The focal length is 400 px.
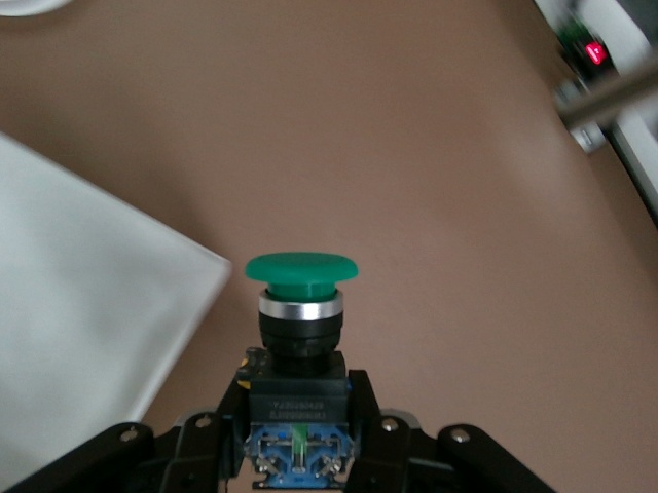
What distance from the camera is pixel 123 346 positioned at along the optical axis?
1.006ft

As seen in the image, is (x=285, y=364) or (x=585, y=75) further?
(x=585, y=75)

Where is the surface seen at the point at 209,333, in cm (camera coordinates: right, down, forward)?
(-12.1, 8.4, 39.3)

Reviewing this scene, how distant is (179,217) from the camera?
393 mm

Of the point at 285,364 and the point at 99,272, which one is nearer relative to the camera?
the point at 285,364

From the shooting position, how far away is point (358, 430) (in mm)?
121

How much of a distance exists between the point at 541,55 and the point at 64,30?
51.5cm

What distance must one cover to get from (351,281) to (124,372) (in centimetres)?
22.1

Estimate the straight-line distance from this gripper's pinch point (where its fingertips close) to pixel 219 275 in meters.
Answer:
0.18

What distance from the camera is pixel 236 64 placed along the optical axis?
408mm

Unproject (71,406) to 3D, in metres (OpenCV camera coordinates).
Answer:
(-0.198, 0.120, 0.299)

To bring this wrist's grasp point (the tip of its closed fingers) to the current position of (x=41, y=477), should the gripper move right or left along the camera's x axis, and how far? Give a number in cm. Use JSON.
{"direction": "left", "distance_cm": 5.9}

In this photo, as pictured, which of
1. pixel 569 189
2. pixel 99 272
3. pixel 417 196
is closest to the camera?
pixel 99 272

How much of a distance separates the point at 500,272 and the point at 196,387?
34.4 cm

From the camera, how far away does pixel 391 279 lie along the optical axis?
0.42 meters

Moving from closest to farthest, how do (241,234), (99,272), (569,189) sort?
(99,272) < (241,234) < (569,189)

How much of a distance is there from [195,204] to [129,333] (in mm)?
142

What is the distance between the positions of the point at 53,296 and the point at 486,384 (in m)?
0.42

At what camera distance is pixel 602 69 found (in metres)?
0.44

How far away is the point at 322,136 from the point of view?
0.42 metres

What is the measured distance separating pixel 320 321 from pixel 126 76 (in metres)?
0.38

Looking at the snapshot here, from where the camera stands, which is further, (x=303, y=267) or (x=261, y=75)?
(x=261, y=75)

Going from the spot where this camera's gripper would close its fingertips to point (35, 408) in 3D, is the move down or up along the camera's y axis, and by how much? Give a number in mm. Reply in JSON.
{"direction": "down", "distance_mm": 60}

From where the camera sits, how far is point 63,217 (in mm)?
303

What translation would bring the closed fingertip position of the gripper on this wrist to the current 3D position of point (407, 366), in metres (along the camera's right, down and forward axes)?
(0.092, 0.066, 0.260)

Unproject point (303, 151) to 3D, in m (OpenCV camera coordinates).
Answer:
(-0.029, -0.101, 0.416)

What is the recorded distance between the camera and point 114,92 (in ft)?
1.27
